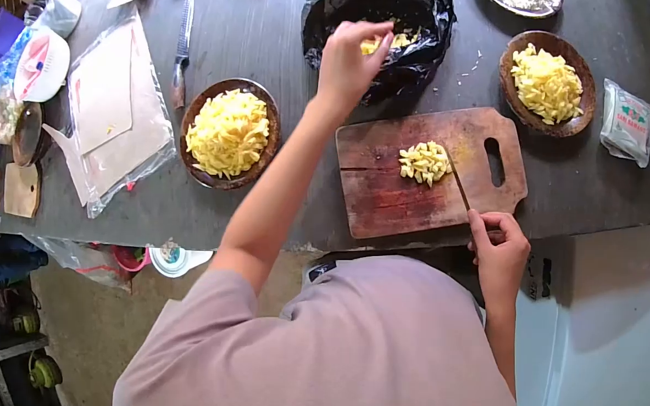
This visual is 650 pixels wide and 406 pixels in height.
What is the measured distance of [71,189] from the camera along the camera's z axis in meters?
0.669

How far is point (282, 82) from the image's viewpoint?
0.566 metres

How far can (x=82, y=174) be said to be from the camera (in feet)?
2.166

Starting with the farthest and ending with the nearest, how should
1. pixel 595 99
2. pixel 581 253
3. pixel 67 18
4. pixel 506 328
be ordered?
pixel 67 18 → pixel 581 253 → pixel 595 99 → pixel 506 328

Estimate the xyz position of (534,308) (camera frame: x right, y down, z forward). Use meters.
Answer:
(0.526, 0.278, 0.710)

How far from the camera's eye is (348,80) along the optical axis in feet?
1.328

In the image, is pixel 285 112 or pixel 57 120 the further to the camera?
pixel 57 120

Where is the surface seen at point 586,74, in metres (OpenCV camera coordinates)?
(0.464, -0.227, 0.435)

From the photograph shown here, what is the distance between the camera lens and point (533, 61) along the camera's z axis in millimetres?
458

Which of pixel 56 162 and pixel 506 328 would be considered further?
pixel 56 162

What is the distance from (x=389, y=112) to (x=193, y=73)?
39.5 cm

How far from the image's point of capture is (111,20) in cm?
65.6

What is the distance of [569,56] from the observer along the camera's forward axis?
1.468ft

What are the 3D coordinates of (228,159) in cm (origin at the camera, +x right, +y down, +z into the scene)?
(-16.2, -7.1, 54.6)

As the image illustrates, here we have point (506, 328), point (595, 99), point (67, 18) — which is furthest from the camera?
point (67, 18)

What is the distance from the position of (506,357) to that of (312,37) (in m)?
0.568

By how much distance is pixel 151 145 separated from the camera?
61.3cm

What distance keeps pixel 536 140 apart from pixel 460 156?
14.8cm

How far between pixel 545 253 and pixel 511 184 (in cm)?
34.5

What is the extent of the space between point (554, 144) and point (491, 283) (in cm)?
28.5

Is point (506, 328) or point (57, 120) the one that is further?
point (57, 120)

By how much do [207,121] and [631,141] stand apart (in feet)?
2.489

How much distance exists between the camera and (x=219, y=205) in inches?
22.95
